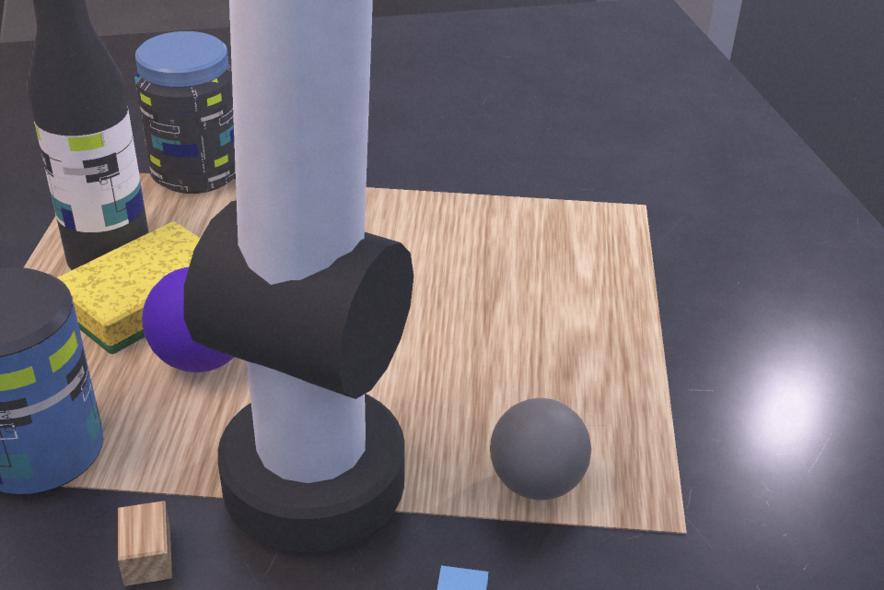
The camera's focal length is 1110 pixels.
the block at (144, 543) depth (from camera) (millimeters): 572
distance between the ball at (540, 449) and the block at (144, 543) (millimeters): 213
estimated depth of point (310, 580) (millimeters): 585
farther from lens, the jar at (187, 111) or the ball at (540, 449): jar
shallower of point (795, 236) and point (93, 341): point (93, 341)
measured distance the jar at (187, 111) to point (148, 310) (millimeters): 203
which nearer point (506, 60) or point (161, 568): point (161, 568)
range to point (845, 485) (millimeters): 647
